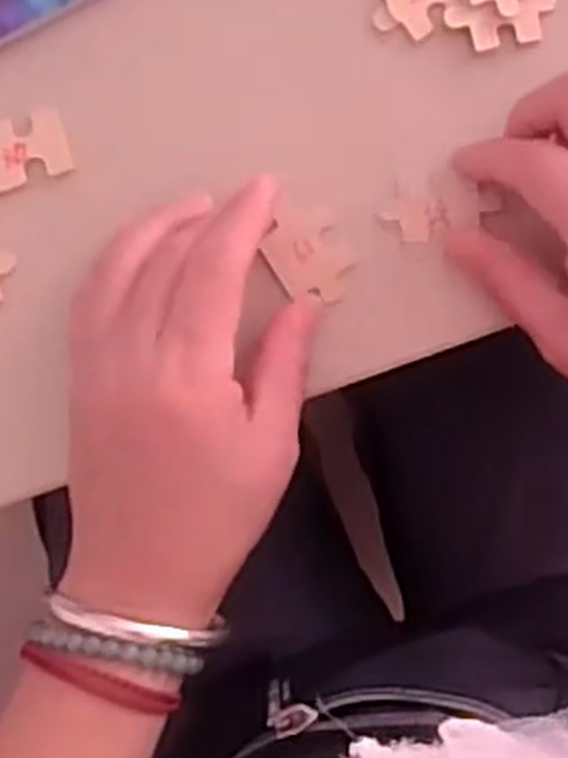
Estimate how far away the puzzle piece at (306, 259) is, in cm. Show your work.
Endpoints: (261, 242), (352, 269)
Physical size ~ 3.3 cm
Size in pixels = sqrt((352 - 261)**2 + (269 - 242)**2) = 95 px
Focal length ~ 1070 px
Depth = focal length * physical size / size in pixels = 1070 * 3.3 / 95 = 37.2 cm
